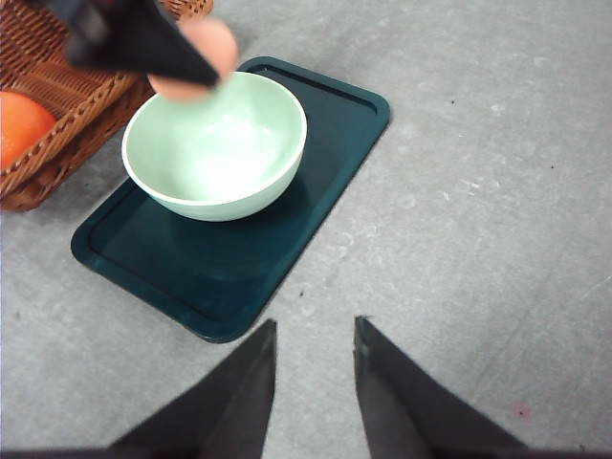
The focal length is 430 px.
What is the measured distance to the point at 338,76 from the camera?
17.25 inches

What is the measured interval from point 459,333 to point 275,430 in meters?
0.137

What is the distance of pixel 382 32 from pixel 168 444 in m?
0.485

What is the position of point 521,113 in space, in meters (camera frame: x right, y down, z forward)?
(0.192, -0.106, 0.402)

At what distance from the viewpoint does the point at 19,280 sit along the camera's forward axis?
1.074 ft

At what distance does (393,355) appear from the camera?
0.100 metres

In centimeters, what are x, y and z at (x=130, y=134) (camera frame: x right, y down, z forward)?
(-13.4, -6.9, 31.8)

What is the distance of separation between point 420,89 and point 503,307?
0.227 metres

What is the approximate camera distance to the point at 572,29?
0.465 metres

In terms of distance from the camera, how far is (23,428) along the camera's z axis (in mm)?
271

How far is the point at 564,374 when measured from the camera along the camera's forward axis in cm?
27.9

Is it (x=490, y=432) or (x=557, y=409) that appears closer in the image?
(x=490, y=432)

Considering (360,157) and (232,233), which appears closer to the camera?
(232,233)

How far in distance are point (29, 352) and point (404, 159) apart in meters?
0.321

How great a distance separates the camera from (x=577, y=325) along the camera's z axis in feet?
0.971

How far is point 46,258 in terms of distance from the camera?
0.337 metres

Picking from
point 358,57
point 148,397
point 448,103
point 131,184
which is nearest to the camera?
point 148,397

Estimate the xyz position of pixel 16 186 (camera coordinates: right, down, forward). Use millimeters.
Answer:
(-223, -31, 326)

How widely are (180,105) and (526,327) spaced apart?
1.012 ft

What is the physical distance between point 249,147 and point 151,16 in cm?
15.5

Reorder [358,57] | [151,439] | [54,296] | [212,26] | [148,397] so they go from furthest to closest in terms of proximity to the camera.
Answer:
[358,57] → [54,296] → [148,397] → [212,26] → [151,439]

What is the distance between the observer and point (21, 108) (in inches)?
13.47

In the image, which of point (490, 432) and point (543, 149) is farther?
point (543, 149)
